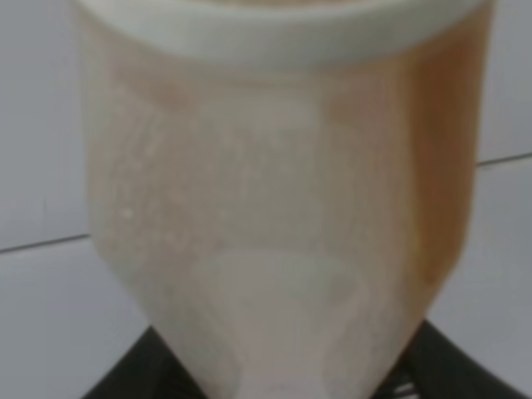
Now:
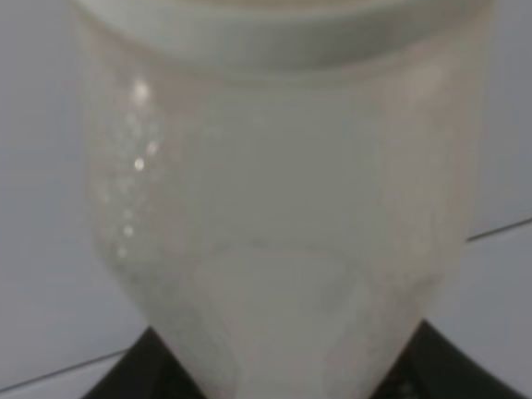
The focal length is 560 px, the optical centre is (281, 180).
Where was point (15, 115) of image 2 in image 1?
out of view
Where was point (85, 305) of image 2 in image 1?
out of view
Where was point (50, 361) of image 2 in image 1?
out of view
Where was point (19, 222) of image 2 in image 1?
out of view
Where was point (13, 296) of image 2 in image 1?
out of view
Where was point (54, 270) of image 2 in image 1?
out of view
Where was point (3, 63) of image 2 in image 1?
out of view
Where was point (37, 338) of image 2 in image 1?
out of view
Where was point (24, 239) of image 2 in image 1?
out of view
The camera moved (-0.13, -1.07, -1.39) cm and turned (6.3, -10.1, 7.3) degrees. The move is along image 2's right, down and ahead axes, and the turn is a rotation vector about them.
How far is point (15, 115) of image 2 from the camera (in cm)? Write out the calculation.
Same point in image 1: out of view, so can't triangulate
Depth by eye ~ 22.1 cm
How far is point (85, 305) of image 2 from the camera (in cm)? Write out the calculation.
Same point in image 1: out of view, so can't triangulate
Depth by eye ~ 26.9 cm
